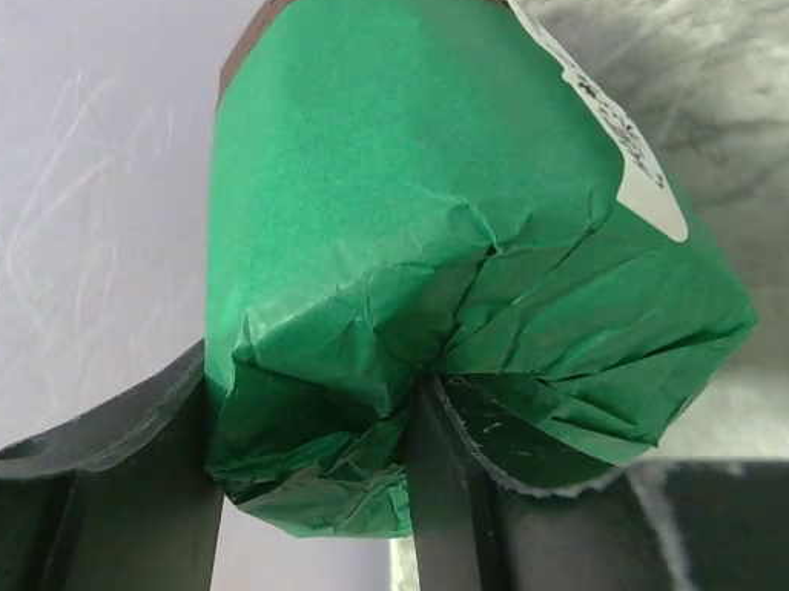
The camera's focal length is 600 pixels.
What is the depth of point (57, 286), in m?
0.22
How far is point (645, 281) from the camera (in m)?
0.10
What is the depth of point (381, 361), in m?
0.10
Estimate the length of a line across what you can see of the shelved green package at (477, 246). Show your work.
Actual size ≈ 9.8 cm
Edges: (209, 241), (719, 252)
Size in pixels = √((719 - 209)² + (252 - 241)²) = 510 px
